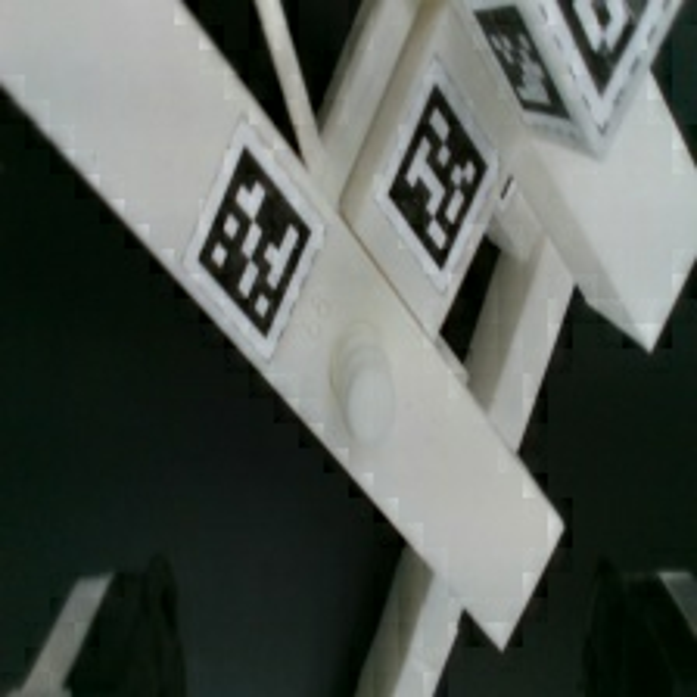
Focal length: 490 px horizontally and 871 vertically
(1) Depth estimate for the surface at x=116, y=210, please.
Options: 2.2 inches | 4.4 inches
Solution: 4.4 inches
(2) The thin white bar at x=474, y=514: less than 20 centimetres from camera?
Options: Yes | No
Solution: Yes
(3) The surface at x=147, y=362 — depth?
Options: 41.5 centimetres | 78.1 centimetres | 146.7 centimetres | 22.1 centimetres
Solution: 22.1 centimetres
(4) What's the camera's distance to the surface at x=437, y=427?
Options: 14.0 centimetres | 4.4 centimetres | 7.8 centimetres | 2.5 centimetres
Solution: 14.0 centimetres
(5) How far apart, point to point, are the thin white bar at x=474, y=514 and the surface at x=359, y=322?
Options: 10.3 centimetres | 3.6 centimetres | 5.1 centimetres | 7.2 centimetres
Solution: 5.1 centimetres
